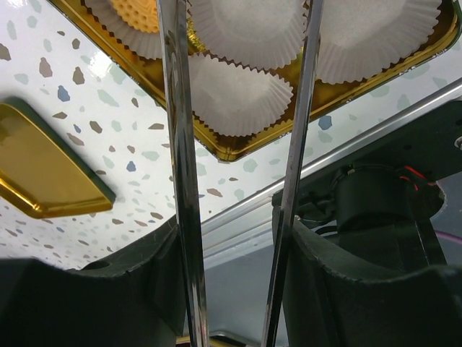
Query: How far must I push the gripper forward so the fingertips line up with the orange cookie? (Unit: inches)
Result: 5.0
Query: How big is the sideways gap from the hand to the tray at (228, 148), and which way? (Unit: inches) Use signs: + is left.
Result: +0.2
Query: Relative to my gripper, is the orange cookie on the left or the right?
Result: left
Query: Determine the axial distance between the fingertips and the square gold tin lid at (45, 180). (Unit: inches)
Result: 6.3
Query: What lateral offset separates the square gold tin lid at (45, 180) from the gripper's fingertips? (Unit: inches) Use signs: + is left.
Result: +10.2
Query: Along the approach direction, how far is the tray at (228, 148) past the fingertips? (Unit: inches)
Result: 3.5
